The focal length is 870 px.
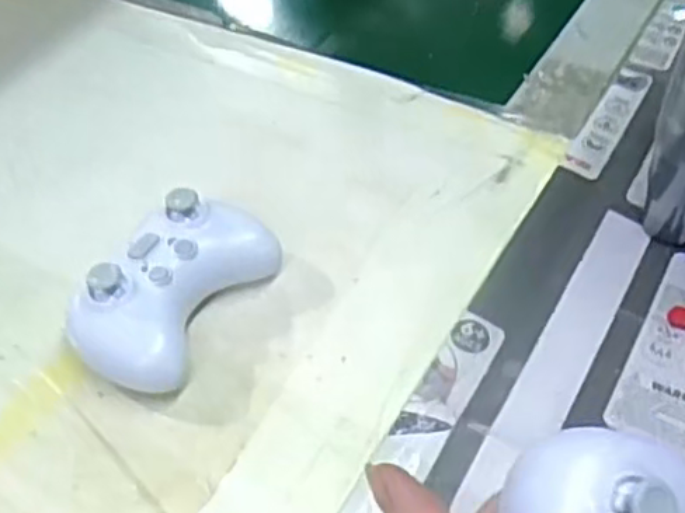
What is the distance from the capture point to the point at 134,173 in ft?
1.783

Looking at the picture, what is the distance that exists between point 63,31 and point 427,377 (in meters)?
0.399

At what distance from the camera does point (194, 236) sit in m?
0.446

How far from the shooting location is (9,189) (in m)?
0.535

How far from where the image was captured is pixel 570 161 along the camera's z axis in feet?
1.709

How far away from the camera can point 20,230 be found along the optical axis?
0.511 metres

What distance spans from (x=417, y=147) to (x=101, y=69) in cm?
23.3

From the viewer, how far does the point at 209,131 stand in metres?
0.565

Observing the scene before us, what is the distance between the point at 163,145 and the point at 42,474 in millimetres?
236

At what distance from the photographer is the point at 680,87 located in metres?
0.426

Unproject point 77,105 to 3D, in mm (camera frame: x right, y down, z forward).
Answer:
(-176, -101, 588)

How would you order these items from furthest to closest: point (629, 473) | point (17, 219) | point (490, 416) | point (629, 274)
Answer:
point (17, 219) > point (629, 274) > point (490, 416) > point (629, 473)

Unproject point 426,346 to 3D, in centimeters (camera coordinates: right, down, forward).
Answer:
(4.1, 4.5, 42.9)

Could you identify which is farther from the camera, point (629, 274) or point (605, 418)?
point (629, 274)

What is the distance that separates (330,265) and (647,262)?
0.572 ft

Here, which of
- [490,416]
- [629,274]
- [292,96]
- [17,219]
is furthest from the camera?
[292,96]

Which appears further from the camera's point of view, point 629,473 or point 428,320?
point 428,320

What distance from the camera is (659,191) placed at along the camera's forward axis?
1.548 feet

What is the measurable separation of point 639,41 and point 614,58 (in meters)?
0.028

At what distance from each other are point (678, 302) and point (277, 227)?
0.222 m

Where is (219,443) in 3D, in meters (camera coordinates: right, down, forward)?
(-0.056, 0.086, 0.401)

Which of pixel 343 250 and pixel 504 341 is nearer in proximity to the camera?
pixel 504 341

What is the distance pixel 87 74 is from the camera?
0.610 meters
